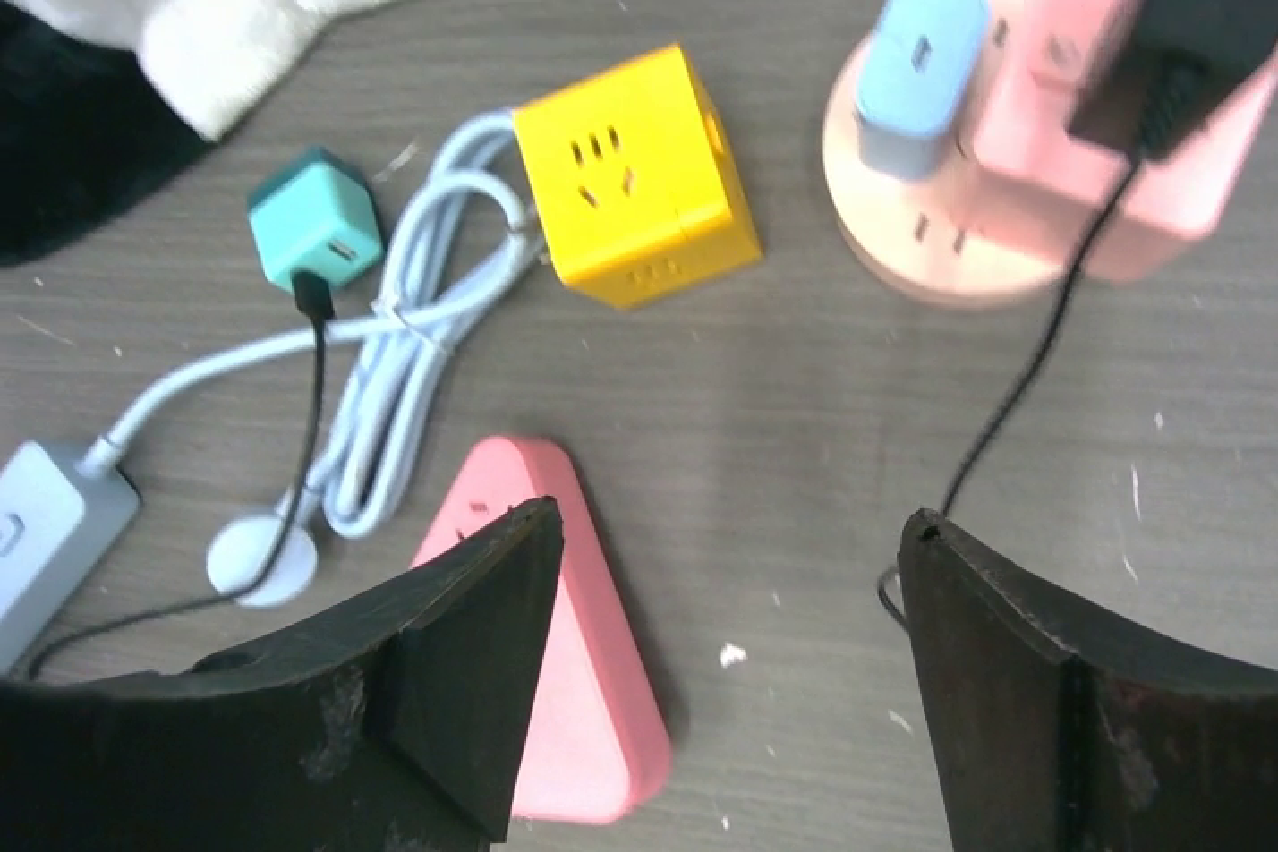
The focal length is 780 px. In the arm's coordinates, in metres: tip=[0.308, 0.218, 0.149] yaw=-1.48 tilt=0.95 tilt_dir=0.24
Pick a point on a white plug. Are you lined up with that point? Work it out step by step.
White plug: at (63, 512)
Going straight down, the gripper lands at: (812, 504)
Error right in the image ~ -0.306 m
Error up in the image ~ -0.004 m
Image right, in the arm's axes = (cos(yaw), sin(yaw)) = (cos(-1.48), sin(-1.48)) = (0.091, -0.996)
Image up, in the arm's axes = (-sin(yaw), cos(yaw)) = (0.996, 0.091)
Move = error right * image right + error up * image up = -0.306 * (0.091, -0.996) + (-0.004) * (0.996, 0.091) = (-0.032, 0.304) m
New position = tip + move = (0.308, 0.218) + (-0.032, 0.304) = (0.276, 0.522) m
Distance to move = sqrt((-0.032)**2 + 0.304**2) = 0.306 m
Lined up (within 0.02 m)? 0.306 >= 0.02, so no
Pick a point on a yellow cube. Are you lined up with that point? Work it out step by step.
Yellow cube: at (643, 212)
Going straight down, the gripper lands at: (812, 504)
Error right in the image ~ -0.042 m
Error up in the image ~ 0.089 m
Image right, in the arm's axes = (cos(yaw), sin(yaw)) = (cos(-1.48), sin(-1.48)) = (0.091, -0.996)
Image up, in the arm's axes = (-sin(yaw), cos(yaw)) = (0.996, 0.091)
Move = error right * image right + error up * image up = -0.042 * (0.091, -0.996) + 0.089 * (0.996, 0.091) = (0.085, 0.050) m
New position = tip + move = (0.308, 0.218) + (0.085, 0.050) = (0.393, 0.268) m
Distance to move = sqrt(0.085**2 + 0.050**2) = 0.099 m
Lined up (within 0.02 m)? 0.099 >= 0.02, so no
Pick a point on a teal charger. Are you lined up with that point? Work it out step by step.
Teal charger: at (312, 215)
Going straight down, the gripper lands at: (812, 504)
Error right in the image ~ -0.181 m
Error up in the image ~ 0.108 m
Image right, in the arm's axes = (cos(yaw), sin(yaw)) = (cos(-1.48), sin(-1.48)) = (0.091, -0.996)
Image up, in the arm's axes = (-sin(yaw), cos(yaw)) = (0.996, 0.091)
Move = error right * image right + error up * image up = -0.181 * (0.091, -0.996) + 0.108 * (0.996, 0.091) = (0.091, 0.190) m
New position = tip + move = (0.308, 0.218) + (0.091, 0.190) = (0.399, 0.408) m
Distance to move = sqrt(0.091**2 + 0.190**2) = 0.211 m
Lined up (within 0.02 m)? 0.211 >= 0.02, so no
